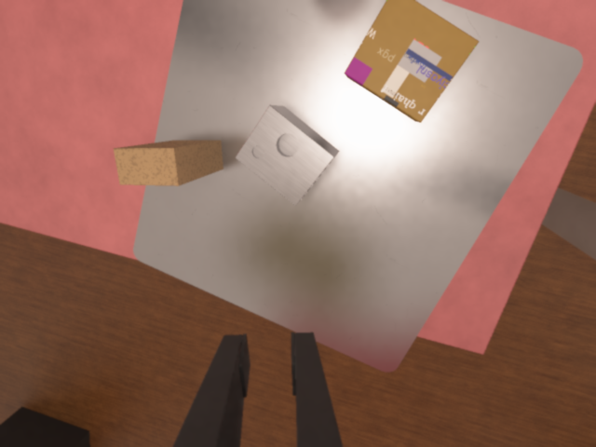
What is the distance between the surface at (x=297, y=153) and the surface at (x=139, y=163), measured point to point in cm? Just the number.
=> 14.9
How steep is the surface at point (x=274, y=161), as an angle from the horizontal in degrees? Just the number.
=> 0
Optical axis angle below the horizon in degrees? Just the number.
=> 69
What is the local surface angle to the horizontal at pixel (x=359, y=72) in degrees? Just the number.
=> 0
